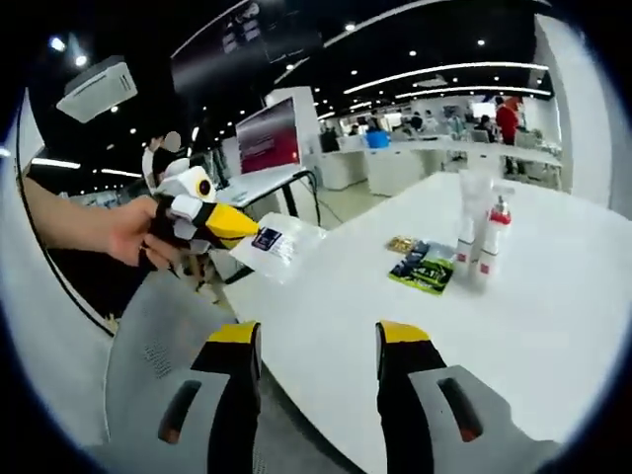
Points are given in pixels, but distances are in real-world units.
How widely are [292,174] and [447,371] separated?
57.3 cm

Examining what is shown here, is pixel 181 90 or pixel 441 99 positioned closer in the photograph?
pixel 181 90

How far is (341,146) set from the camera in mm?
3452

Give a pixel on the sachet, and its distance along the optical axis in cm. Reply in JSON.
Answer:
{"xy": [279, 247], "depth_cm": 16.5}

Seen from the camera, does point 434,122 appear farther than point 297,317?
Yes

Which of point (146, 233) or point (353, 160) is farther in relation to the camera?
point (353, 160)

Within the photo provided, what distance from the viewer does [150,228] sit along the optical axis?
0.631 ft

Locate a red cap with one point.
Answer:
(501, 216)

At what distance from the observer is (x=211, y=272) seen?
2.079 m

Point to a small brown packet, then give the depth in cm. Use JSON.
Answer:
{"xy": [400, 244], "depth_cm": 46.4}

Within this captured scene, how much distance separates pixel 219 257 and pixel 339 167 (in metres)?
2.723

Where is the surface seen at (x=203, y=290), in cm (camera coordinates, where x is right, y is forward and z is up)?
(-103.0, 163.9, -51.7)

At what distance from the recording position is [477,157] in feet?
5.293

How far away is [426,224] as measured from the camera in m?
0.528

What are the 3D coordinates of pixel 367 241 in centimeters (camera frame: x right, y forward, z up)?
(12.5, 51.5, -2.0)

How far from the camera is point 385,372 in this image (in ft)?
0.225

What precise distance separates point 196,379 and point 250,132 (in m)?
0.810

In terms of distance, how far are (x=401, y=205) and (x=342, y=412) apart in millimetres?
651

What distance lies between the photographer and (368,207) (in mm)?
2757

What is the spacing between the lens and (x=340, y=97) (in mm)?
4720
